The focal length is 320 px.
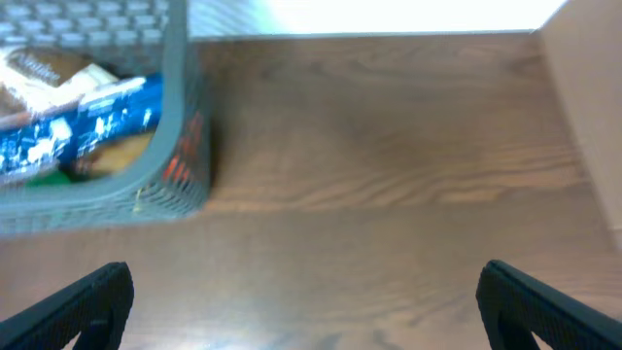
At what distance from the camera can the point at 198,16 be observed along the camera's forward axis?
1.859ft

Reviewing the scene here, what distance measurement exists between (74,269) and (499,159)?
2.308 ft

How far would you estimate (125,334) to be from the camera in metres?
0.44

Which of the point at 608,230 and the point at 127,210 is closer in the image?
the point at 127,210

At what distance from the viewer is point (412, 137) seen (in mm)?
552

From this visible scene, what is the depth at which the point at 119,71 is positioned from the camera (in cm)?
49.2

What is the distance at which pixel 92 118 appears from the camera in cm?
34.2

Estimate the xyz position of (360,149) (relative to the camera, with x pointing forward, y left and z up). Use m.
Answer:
(0.543, -0.089, 0.042)

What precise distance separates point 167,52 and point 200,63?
1.150 feet

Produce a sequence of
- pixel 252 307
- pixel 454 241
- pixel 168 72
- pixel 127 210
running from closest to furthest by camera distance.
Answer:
pixel 168 72 < pixel 127 210 < pixel 252 307 < pixel 454 241

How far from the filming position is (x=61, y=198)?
23.2 cm

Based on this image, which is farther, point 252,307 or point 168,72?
point 252,307

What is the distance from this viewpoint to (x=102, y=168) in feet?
1.25

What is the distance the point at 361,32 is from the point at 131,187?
0.54 m

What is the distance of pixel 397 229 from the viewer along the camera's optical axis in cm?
49.8

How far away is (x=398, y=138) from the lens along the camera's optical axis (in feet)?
1.81

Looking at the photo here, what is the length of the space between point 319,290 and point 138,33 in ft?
1.45

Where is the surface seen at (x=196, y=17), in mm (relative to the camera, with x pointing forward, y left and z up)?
(569, 202, 284)

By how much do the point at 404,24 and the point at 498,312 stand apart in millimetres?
633

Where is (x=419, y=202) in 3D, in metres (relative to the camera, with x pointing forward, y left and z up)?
(0.513, -0.181, -0.047)

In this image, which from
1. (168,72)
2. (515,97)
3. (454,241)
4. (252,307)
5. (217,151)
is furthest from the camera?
(515,97)

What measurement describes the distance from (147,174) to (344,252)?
329mm
